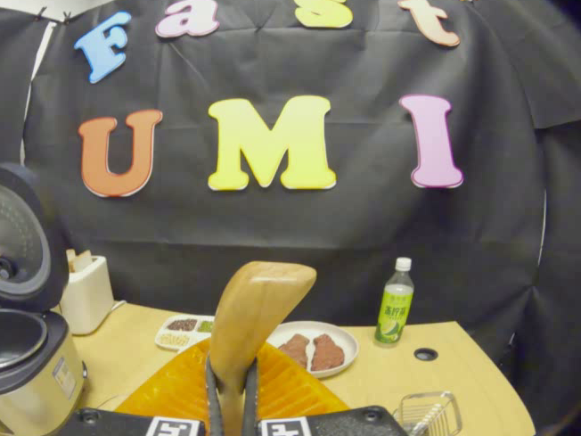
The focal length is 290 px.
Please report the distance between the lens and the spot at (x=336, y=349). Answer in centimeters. 52.9 centimeters.
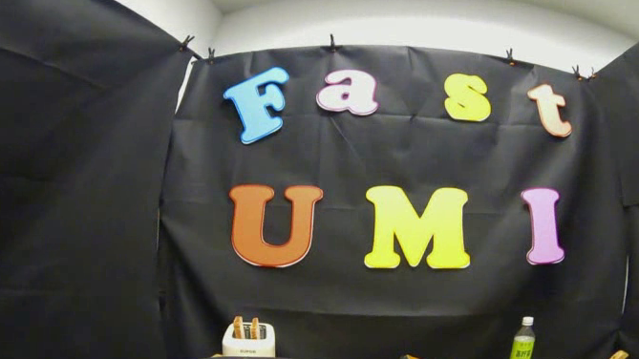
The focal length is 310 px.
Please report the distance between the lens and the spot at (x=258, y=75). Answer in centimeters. 115.8 centimeters.
